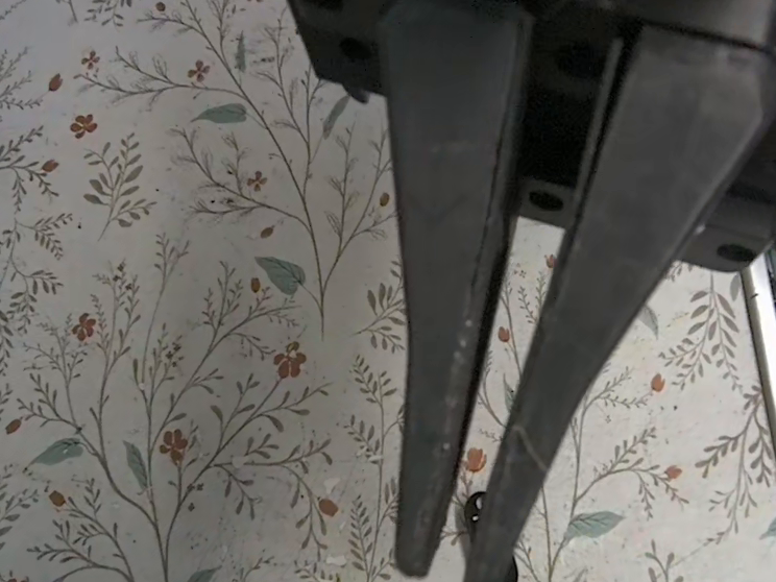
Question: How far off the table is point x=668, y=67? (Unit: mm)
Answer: 278 millimeters

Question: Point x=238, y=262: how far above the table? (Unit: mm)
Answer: 0 millimeters

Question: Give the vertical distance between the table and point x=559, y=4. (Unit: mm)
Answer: 279 millimeters

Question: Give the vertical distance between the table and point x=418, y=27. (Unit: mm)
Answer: 280 millimeters

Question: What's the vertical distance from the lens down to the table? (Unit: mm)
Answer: 361 millimeters

